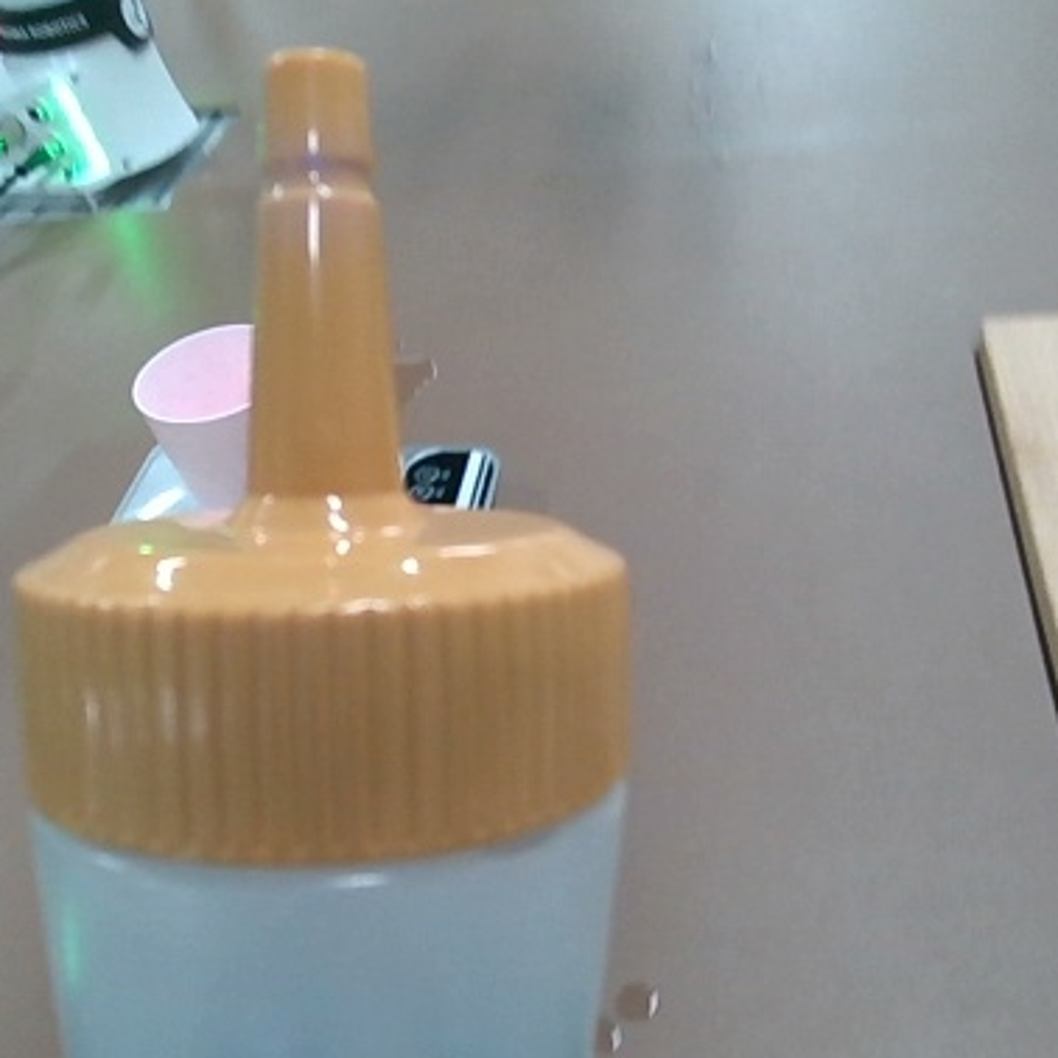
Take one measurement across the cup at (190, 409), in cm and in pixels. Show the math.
True span ≈ 7.8 cm
Opposite edges: (187, 490), (194, 333)
Span in pixels = sqrt((194 - 187)^2 + (490 - 333)^2) = 157 px
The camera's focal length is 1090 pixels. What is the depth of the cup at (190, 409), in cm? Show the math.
Depth = focal length * true span / span in pixels = 1090 * 7.8 / 157 = 54.2 cm
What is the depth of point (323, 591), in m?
0.071
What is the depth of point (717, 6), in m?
1.019
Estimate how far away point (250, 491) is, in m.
0.088
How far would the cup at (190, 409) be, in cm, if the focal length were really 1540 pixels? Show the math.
Depth = focal length * true span / span in pixels = 1540 * 7.8 / 157 = 76.5 cm
